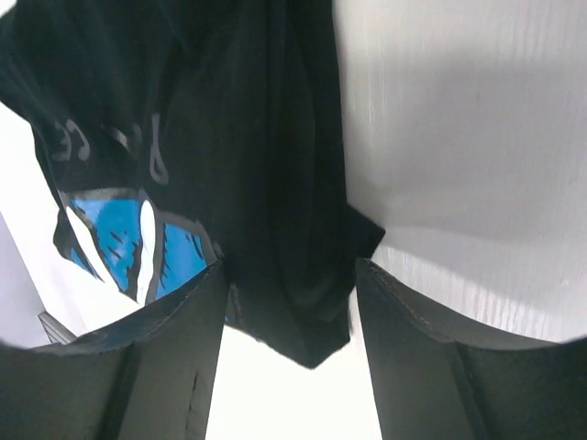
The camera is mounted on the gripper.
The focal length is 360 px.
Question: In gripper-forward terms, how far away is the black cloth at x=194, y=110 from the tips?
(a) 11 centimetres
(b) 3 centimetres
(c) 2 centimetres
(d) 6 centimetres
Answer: (b) 3 centimetres

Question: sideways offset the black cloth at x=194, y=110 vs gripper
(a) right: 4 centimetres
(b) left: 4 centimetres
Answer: (b) left: 4 centimetres

